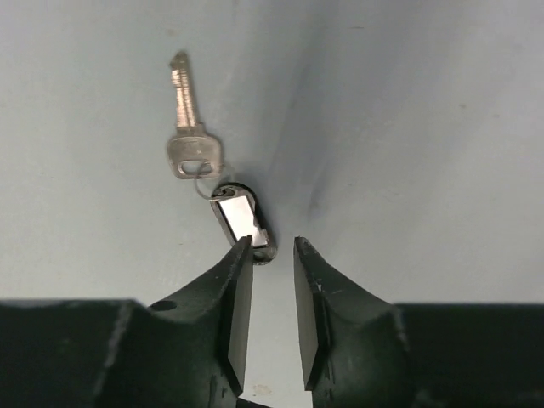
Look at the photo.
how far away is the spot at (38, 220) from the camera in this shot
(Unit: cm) 17.2 centimeters
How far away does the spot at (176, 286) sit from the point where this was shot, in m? 0.184 meters
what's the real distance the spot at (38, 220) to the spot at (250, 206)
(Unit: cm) 11.4 centimeters
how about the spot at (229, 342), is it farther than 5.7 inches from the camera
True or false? False
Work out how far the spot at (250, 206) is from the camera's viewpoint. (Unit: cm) 15.5 centimeters
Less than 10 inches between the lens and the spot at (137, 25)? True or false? True
